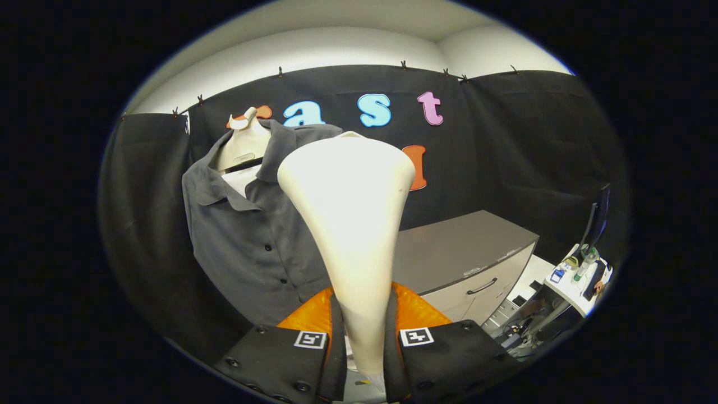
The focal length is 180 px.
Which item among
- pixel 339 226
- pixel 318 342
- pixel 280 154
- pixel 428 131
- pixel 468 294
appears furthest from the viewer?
pixel 428 131

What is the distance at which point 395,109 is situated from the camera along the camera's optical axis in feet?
3.346

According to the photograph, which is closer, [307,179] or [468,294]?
[307,179]

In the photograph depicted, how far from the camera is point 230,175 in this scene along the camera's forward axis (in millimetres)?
305

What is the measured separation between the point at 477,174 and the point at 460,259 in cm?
126.1

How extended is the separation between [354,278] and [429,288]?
0.347 m

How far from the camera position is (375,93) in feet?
3.103

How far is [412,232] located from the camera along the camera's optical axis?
0.634m

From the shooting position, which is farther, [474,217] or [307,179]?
[474,217]

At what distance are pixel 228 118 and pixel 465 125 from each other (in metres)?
1.720

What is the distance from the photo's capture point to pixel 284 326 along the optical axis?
73 millimetres

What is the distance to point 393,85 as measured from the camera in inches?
37.82

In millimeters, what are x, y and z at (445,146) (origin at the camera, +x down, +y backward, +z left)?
(-547, -1215, -607)

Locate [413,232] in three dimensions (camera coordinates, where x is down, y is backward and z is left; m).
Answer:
(0.094, -0.632, -0.175)

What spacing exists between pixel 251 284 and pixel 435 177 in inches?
51.29

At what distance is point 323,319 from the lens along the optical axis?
8.5 centimetres

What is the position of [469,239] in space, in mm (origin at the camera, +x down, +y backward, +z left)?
(113, -534, -348)

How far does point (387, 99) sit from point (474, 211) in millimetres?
1296

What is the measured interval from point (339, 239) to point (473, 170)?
5.224 ft

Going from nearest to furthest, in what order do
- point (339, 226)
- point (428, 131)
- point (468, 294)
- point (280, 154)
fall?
point (339, 226) < point (280, 154) < point (468, 294) < point (428, 131)

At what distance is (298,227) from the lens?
358 millimetres

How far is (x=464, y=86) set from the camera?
1064 mm

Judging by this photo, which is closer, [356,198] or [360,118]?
[356,198]
